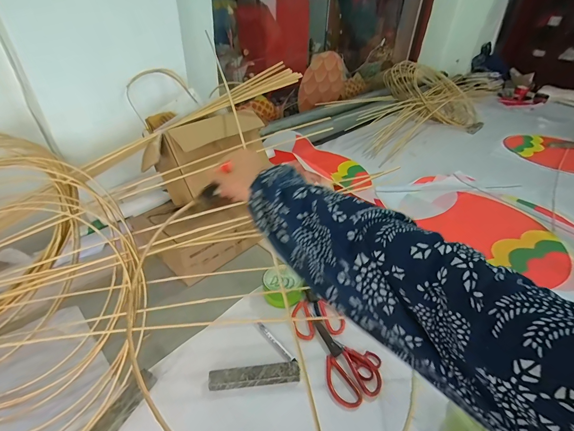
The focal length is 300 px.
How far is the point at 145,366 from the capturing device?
59.7 cm

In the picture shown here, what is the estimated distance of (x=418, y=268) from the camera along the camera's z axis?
26.4 cm

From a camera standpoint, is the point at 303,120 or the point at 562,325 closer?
the point at 562,325

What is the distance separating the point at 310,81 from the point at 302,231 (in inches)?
74.52

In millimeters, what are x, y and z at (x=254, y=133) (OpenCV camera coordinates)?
(-94, -236, 868)

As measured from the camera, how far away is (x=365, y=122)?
1424 mm

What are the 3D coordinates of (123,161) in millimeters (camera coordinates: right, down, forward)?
(-437, -144, 804)

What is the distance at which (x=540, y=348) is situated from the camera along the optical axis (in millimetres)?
195

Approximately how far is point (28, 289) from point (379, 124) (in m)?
1.332

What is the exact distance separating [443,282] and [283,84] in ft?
2.554

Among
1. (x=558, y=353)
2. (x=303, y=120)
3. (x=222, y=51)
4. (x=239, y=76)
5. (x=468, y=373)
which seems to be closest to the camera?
(x=558, y=353)

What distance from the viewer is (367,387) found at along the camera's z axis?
595mm

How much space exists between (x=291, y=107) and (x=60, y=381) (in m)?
2.177

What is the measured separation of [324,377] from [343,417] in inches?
2.96

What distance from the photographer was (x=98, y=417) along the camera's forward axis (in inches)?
20.63

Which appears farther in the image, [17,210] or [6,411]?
[17,210]

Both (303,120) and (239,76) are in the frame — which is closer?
(303,120)

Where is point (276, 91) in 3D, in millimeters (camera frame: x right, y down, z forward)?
(-81, -988, 2403)

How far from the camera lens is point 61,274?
63.3 cm

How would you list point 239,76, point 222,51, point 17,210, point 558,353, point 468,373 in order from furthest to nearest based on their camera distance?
1. point 222,51
2. point 239,76
3. point 17,210
4. point 468,373
5. point 558,353

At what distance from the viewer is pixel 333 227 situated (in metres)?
0.303

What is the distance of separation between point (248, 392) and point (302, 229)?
1.451ft

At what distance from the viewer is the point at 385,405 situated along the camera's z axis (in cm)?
57.0
